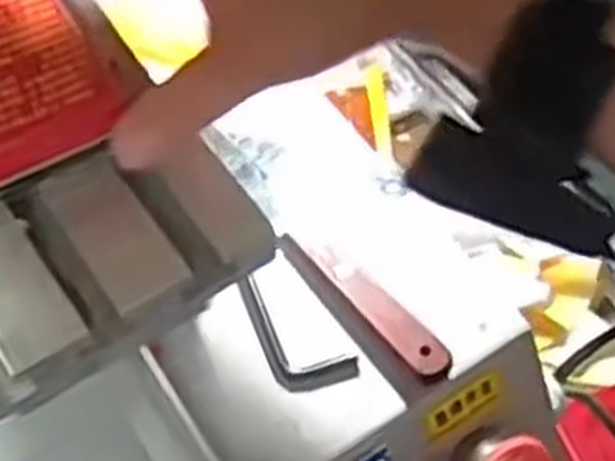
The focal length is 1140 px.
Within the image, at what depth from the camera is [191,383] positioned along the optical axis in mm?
455

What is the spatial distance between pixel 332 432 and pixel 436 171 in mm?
120

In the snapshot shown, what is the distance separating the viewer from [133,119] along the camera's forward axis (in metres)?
0.362

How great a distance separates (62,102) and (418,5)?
0.380 ft

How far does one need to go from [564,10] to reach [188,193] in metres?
0.133

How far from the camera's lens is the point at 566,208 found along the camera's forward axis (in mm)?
364

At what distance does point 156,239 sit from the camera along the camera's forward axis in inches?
14.53

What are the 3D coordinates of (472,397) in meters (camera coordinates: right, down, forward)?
(0.066, 0.066, 0.458)

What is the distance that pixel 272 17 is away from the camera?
35.2 centimetres

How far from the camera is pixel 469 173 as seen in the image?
1.220 ft

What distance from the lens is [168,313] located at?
36.5cm

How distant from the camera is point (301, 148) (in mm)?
522

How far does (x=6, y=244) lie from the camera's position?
36.8 cm

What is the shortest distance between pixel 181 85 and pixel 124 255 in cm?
5.6

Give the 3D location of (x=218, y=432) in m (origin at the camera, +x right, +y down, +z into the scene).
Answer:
(-0.033, 0.075, 0.443)

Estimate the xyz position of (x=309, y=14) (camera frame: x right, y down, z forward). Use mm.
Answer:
(1, -67, 350)

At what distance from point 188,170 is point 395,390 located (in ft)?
0.439
